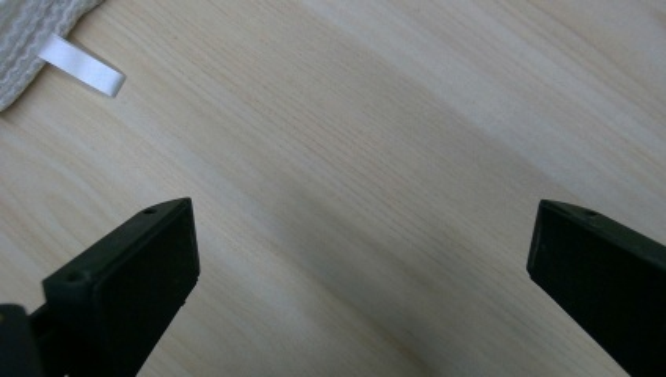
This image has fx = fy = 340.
Q1. Tell me the distance from the viewpoint to the small white tag near 82,66.
A1. approximately 13.7 centimeters

Q2. Tell me how far into the scene pixel 299,230 sits, measured from the camera.
A2. approximately 13.2 centimeters

Q3. If I'm looking through this camera, how far away is pixel 547,324?
A3. approximately 12.3 centimeters

Q4. Depth reading at pixel 170,332?
A4. approximately 13.7 centimeters

Q5. Quick one: depth of pixel 329,324?
A5. approximately 13.1 centimeters

Q6. I'd like the distance from the camera to pixel 253,43.
A6. approximately 13.4 centimeters

Q7. Depth to pixel 387,167, please.
A7. approximately 12.9 centimeters

Q8. Looking at this photo, what's the depth of pixel 297,259?
A8. approximately 13.2 centimeters

